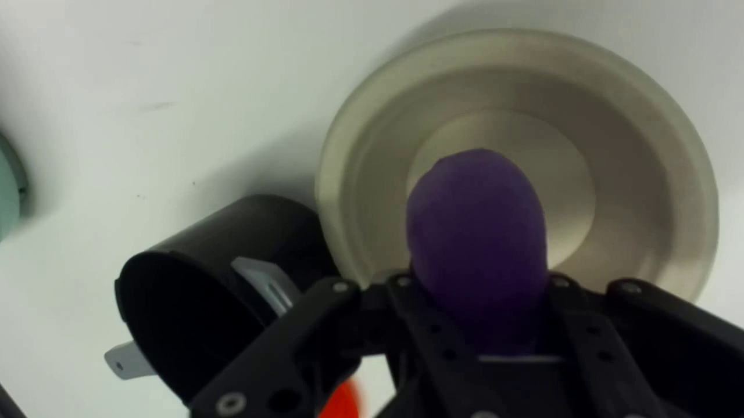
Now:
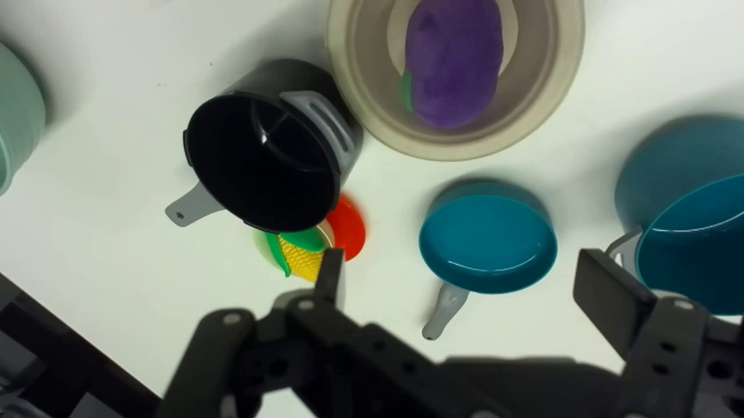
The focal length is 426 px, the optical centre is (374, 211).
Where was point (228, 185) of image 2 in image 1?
[173, 344]
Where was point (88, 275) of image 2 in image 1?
[52, 375]
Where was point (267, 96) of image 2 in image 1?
[208, 265]
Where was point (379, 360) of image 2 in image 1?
on the gripper
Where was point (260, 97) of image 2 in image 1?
[198, 265]
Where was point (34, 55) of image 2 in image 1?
[20, 144]
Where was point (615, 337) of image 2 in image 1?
on the gripper
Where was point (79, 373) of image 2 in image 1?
out of view
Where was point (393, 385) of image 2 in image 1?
on the gripper
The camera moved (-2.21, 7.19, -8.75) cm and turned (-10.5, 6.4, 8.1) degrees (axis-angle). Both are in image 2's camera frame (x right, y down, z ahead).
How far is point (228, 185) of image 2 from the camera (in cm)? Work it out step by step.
In image 1: (173, 344)
Lens distortion: small
Without the rotation = (173, 344) rotated by (10.5, -6.4, -8.1) degrees = (139, 298)
Shift in y = 298 - 185 = 113 px
Pixels from centre = 298 - 211 = 87 px
Depth = (focal length * move down - pixels from centre * move ahead) / shift = (426 * 7.19 - 87 * (-8.75)) / 113 = (3062.94 - (-761.25)) / 113 = 3824.19 / 113 = 33.8 cm
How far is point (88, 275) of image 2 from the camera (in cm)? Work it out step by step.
In image 1: (52, 375)
Lens distortion: small
Without the rotation = (52, 375) rotated by (10.5, -6.4, -8.1) degrees = (17, 348)
Shift in y = 348 - 275 = 73 px
Pixels from centre = 348 - 211 = 137 px
Depth = (focal length * move down - pixels from centre * move ahead) / shift = (426 * 7.19 - 137 * (-8.75)) / 73 = (3062.94 - (-1198.75)) / 73 = 4261.69 / 73 = 58.4 cm
